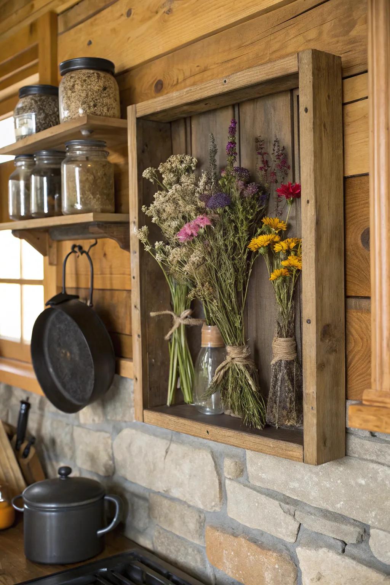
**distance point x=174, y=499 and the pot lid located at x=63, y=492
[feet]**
0.8

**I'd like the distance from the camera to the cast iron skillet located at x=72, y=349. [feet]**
7.3

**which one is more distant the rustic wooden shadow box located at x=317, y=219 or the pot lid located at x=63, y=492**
pot lid

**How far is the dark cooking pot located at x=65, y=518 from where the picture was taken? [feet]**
6.7

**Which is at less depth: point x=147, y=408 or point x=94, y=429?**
point x=147, y=408

